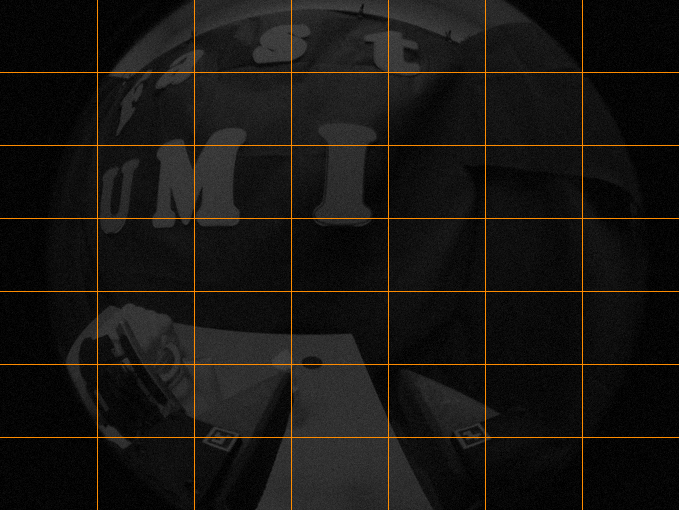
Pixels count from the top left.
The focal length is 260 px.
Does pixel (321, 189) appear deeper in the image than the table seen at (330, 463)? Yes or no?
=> yes
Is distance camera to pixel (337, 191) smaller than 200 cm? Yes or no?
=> yes
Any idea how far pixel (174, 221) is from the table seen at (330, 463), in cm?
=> roughly 81.9 cm
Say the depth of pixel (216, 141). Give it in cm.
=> roughly 64.1 cm
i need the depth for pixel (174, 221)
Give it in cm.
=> roughly 67.5 cm
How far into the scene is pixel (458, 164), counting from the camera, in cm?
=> roughly 79.2 cm
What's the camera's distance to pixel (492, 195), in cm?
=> roughly 74.7 cm
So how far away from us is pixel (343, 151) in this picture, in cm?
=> roughly 69.9 cm
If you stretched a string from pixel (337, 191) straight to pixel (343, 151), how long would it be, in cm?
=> roughly 13.6 cm
